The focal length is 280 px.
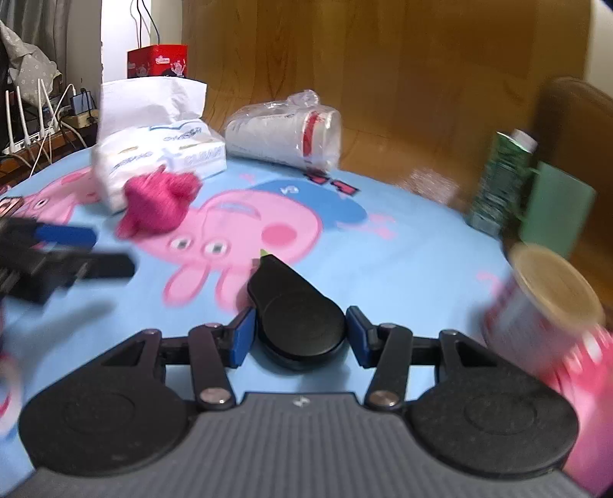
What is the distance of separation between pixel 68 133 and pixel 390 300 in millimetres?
789

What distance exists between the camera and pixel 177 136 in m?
0.309

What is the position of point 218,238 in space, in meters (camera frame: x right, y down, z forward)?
(-0.067, -0.007, 0.233)

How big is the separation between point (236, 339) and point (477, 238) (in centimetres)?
28.7

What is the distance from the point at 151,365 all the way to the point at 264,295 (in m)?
0.084

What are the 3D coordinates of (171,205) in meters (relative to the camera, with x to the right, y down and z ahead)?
(-0.104, -0.034, 0.215)

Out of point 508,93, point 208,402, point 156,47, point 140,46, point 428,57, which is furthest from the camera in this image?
point 140,46

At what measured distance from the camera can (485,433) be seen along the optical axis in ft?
0.124

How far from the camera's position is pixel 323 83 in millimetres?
402

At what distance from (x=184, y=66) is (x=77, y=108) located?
37.1 centimetres

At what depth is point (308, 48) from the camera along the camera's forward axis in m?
0.380

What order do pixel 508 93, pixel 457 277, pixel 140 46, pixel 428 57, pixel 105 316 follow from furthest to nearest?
pixel 140 46 → pixel 428 57 → pixel 508 93 → pixel 457 277 → pixel 105 316

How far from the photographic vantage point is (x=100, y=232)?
0.750 ft

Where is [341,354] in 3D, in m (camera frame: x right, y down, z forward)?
(0.022, 0.055, 0.137)

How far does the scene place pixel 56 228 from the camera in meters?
0.172

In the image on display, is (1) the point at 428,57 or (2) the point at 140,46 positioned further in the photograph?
(2) the point at 140,46

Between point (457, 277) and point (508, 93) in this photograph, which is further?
point (508, 93)

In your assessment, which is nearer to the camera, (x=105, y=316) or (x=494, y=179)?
(x=105, y=316)

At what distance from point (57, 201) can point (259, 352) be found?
13.32 inches

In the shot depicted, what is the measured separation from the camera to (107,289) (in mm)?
174

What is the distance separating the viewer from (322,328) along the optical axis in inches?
5.19

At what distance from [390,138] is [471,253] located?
22.2 cm

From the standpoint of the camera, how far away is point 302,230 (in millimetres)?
250
